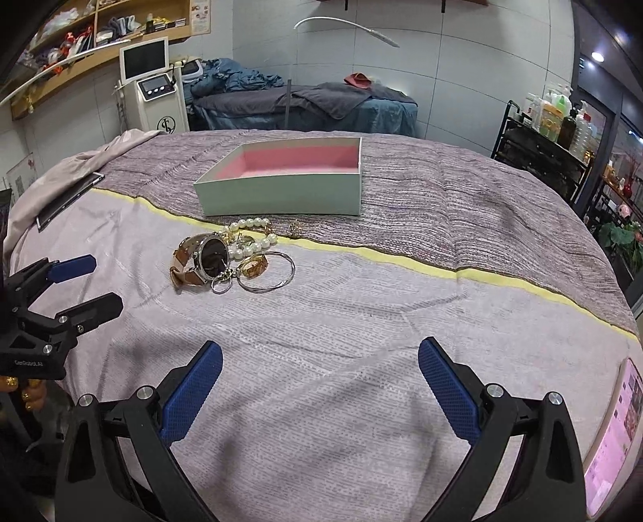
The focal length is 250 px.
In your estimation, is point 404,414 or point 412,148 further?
point 412,148

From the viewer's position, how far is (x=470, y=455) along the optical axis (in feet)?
0.133

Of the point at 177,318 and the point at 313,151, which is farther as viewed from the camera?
the point at 313,151

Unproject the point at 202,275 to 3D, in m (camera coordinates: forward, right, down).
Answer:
(0.192, -0.101, 0.004)

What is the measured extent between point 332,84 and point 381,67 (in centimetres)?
59.8

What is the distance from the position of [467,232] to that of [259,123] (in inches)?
47.75

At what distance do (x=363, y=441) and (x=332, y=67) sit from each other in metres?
1.961

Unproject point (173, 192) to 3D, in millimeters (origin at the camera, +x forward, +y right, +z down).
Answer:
(343, -247, -130)

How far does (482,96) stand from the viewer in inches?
32.24

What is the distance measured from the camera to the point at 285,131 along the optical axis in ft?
1.802

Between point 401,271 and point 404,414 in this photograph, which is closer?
point 404,414

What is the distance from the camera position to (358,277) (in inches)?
7.71

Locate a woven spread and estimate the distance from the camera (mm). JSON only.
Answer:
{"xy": [402, 321], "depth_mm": 160}

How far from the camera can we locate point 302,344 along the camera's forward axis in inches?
6.01

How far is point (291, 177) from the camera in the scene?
23.8 cm

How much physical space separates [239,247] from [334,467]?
20.6cm

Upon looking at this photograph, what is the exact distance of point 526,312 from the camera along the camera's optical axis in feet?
0.491

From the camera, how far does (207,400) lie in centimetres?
12.5

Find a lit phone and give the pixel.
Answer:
(615, 434)
